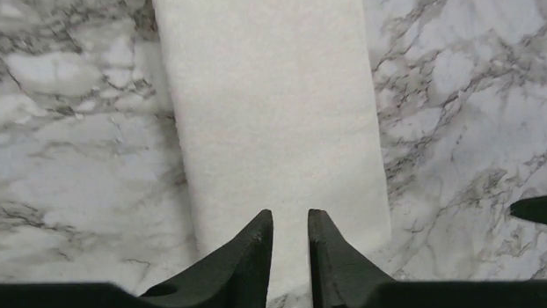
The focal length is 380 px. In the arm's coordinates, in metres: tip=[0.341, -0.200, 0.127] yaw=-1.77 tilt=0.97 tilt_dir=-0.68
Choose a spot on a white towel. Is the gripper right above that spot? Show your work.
White towel: at (259, 15)
Going straight down, the gripper lands at: (205, 194)
Error right in the picture: about 0.037 m
Error up in the picture: about 0.111 m
Picture right, in the arm's axes = (cos(yaw), sin(yaw)) = (cos(-1.77), sin(-1.77)) = (-0.198, -0.980)
Picture up, in the arm's axes = (-sin(yaw), cos(yaw)) = (0.980, -0.198)
Move = error right * picture right + error up * picture up = 0.037 * (-0.198, -0.980) + 0.111 * (0.980, -0.198) = (0.101, -0.058) m
New position = tip + move = (0.341, -0.200) + (0.101, -0.058) = (0.442, -0.258) m
Length of the move = sqrt(0.101^2 + (-0.058)^2) = 0.116 m
Lined up (within 0.02 m)? 0.116 >= 0.02, so no
